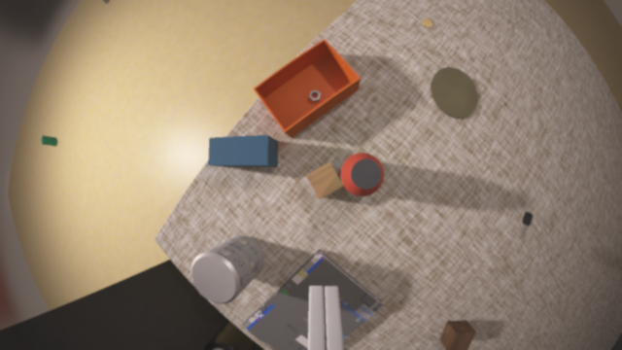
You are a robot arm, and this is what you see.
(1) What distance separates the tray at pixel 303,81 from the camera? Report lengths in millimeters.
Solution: 368 millimeters
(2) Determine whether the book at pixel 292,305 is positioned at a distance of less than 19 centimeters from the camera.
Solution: no
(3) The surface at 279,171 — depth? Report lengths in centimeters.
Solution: 37.3 centimeters
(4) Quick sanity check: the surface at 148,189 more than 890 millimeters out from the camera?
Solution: yes
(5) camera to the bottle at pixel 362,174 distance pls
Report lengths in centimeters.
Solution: 23.3 centimeters
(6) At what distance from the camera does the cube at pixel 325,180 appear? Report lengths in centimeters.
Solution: 32.7 centimeters
